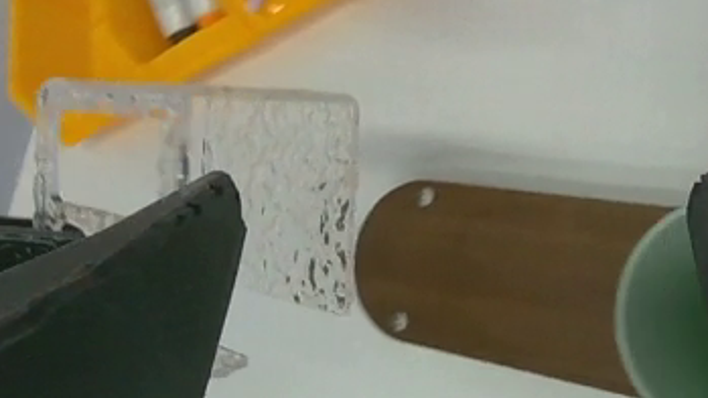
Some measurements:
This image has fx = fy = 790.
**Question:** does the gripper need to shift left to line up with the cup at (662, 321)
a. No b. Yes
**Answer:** a

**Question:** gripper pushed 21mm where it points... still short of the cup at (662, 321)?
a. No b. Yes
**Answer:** b

